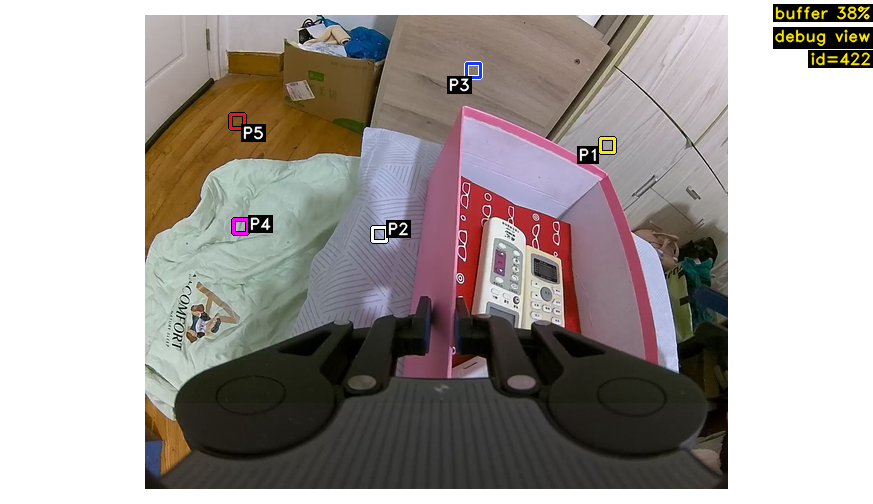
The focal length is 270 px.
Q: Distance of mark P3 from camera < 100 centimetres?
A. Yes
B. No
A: A
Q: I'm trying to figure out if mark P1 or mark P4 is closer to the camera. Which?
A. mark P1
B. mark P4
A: B
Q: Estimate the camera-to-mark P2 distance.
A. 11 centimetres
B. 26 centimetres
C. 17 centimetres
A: B
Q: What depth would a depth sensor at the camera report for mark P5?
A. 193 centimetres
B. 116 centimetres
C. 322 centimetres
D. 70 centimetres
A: D
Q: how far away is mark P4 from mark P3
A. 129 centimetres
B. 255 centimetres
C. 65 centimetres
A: C
